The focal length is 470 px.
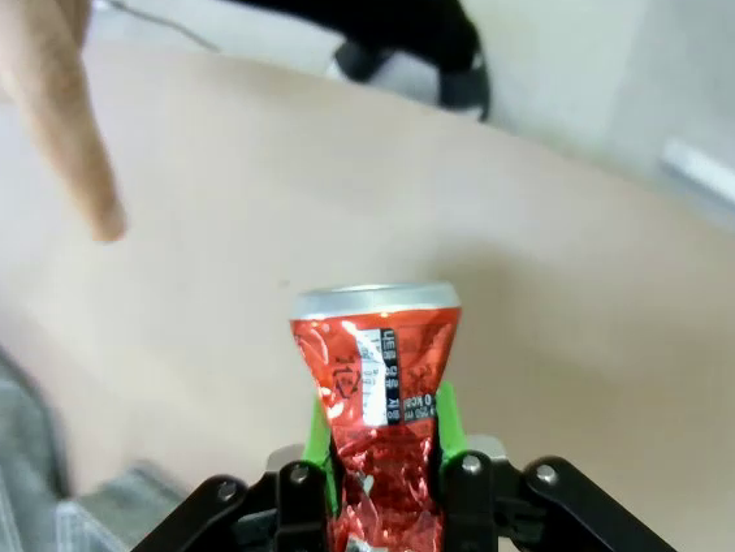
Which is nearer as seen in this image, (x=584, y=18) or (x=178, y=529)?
(x=178, y=529)

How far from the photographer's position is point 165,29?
1.328 meters

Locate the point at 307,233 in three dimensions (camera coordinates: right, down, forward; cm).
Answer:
(-2.7, -1.9, 21.4)

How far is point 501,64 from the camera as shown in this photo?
100.8cm

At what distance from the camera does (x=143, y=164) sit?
0.248 metres

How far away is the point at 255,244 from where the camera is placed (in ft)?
0.741

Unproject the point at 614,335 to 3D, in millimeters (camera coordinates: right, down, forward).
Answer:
(98, 23, 172)

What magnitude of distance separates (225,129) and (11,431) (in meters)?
0.294

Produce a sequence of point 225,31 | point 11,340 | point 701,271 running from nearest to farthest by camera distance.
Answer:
point 701,271 → point 11,340 → point 225,31

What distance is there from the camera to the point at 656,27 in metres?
0.854

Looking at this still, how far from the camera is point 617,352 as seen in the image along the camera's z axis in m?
0.172

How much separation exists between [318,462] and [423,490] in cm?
2.9

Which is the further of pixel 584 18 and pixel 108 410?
pixel 584 18

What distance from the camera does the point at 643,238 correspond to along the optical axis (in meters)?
0.162

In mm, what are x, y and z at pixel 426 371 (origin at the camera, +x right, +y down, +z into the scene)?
(14, 22, 109)

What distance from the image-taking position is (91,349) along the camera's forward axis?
0.291 m

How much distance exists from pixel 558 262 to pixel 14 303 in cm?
41.1

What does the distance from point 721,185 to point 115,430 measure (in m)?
1.168

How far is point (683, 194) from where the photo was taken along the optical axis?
0.896m

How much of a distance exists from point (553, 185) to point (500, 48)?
0.997 meters

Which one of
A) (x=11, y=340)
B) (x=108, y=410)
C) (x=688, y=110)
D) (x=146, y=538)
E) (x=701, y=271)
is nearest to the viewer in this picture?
(x=146, y=538)

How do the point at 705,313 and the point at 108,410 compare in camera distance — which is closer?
the point at 705,313

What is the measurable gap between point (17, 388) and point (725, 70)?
134.7 cm
